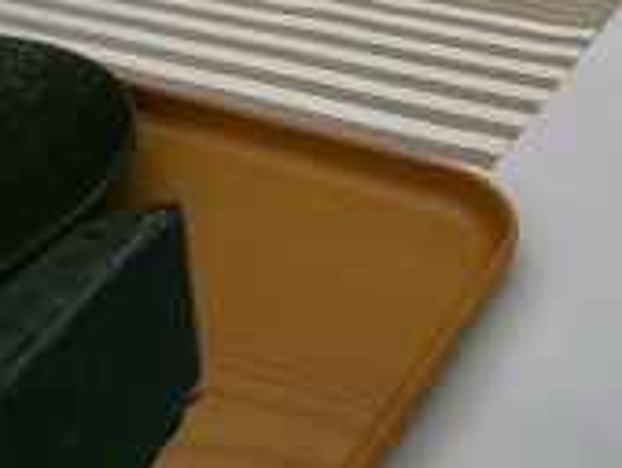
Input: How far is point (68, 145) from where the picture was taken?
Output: 283 mm
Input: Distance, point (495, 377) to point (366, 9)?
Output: 250 mm
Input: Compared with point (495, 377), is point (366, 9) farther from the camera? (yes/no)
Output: Yes
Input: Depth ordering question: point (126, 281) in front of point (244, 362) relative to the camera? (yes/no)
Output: Yes
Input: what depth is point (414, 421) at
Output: 190 mm
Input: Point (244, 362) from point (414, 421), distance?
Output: 45 mm
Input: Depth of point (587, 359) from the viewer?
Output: 199 mm
